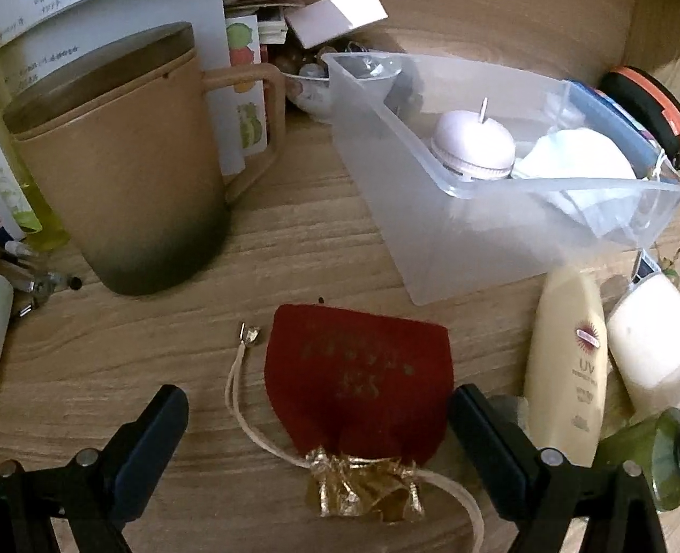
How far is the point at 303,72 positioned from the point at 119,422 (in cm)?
24.4

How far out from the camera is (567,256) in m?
0.161

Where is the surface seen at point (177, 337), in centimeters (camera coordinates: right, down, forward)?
(-7.4, 2.7, 13.5)

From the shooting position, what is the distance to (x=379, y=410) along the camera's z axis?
4.05 inches

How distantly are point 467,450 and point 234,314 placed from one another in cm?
11.2

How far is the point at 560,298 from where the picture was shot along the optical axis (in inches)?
5.19

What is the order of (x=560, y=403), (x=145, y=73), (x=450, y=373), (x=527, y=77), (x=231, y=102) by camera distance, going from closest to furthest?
1. (x=145, y=73)
2. (x=560, y=403)
3. (x=450, y=373)
4. (x=231, y=102)
5. (x=527, y=77)

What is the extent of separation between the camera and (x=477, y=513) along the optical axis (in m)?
0.093

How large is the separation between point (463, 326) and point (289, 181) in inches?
5.41

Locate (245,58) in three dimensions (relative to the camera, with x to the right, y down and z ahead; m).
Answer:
(-0.055, -0.135, 0.163)

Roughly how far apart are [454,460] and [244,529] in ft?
0.275

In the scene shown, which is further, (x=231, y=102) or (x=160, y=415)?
(x=231, y=102)

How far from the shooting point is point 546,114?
0.255 m

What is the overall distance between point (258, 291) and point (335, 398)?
70 millimetres

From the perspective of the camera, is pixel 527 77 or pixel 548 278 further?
pixel 527 77

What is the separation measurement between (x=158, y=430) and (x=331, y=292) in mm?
98

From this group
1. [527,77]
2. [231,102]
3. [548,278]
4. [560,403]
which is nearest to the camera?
[560,403]

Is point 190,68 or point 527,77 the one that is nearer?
point 190,68

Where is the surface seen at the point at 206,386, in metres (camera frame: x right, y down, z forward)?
(-0.055, 0.045, 0.123)

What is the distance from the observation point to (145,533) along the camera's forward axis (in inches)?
3.16

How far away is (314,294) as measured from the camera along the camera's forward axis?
0.504 ft

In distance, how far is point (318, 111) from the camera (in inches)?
9.40

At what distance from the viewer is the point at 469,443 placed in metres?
0.090
